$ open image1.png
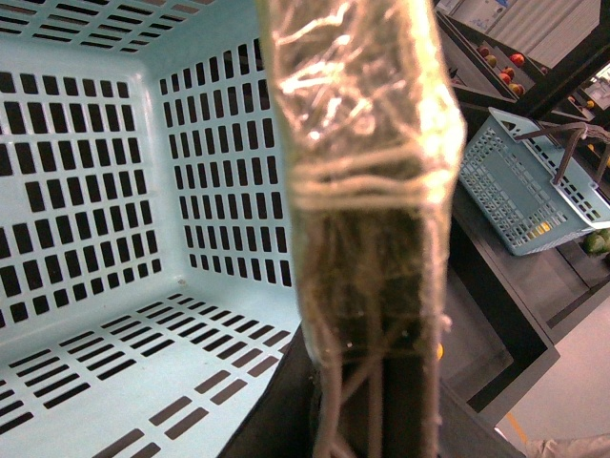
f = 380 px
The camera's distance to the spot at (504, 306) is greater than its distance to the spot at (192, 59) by 0.48 metres.
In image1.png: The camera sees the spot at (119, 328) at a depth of 0.29 metres.
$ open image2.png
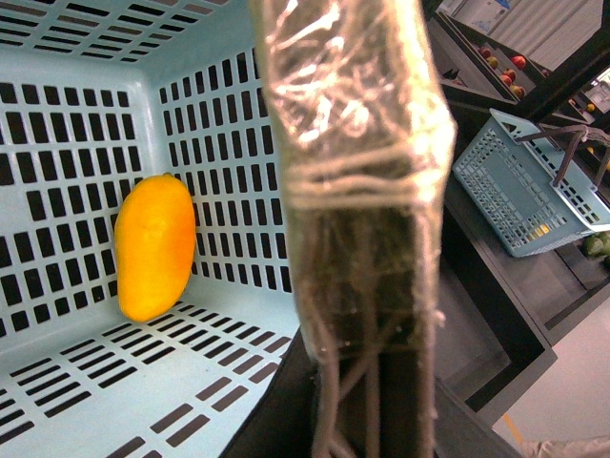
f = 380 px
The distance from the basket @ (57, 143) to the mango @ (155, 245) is 0.10 metres.
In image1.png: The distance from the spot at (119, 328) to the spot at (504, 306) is 0.71 metres.
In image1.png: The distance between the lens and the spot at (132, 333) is 0.28 metres.
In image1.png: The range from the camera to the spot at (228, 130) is 0.28 metres.
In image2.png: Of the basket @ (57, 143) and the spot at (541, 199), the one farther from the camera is the spot at (541, 199).
